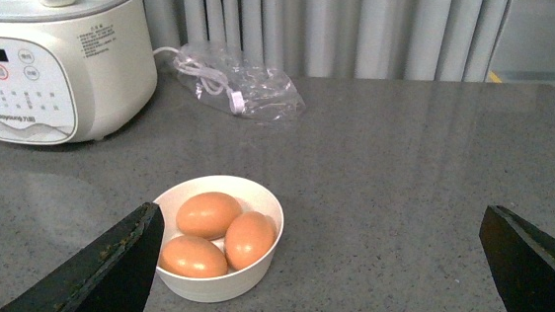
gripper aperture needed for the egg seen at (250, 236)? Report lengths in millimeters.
48 millimeters
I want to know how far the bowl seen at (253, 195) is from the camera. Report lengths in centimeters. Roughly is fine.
37 centimeters
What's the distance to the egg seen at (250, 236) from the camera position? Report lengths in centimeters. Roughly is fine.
31 centimeters
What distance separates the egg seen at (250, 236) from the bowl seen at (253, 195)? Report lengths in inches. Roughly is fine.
2 inches
